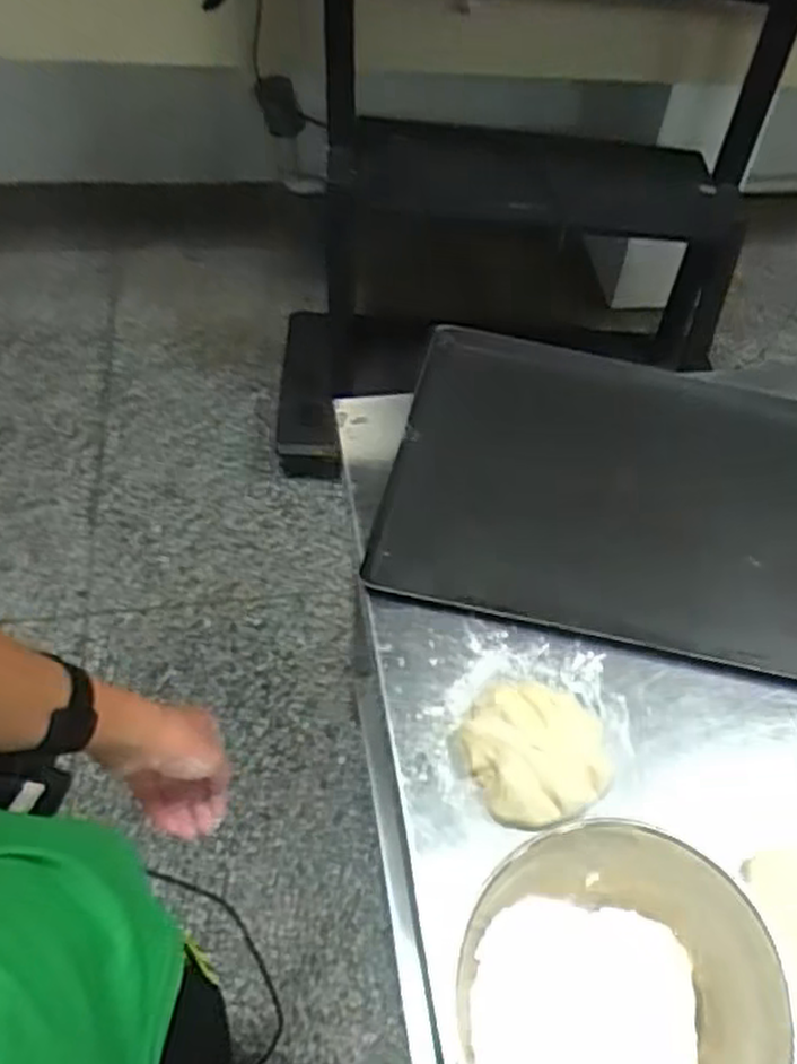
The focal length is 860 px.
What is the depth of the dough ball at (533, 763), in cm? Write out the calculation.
Opposite edges: (456, 752), (610, 753)
Real size ≈ 13.7 cm
Apparent size = sqrt((610 - 456)^2 + (753 - 752)^2) = 154 px
Distance = focal length * real size / apparent size = 860 * 13.7 / 154 = 76.5 cm
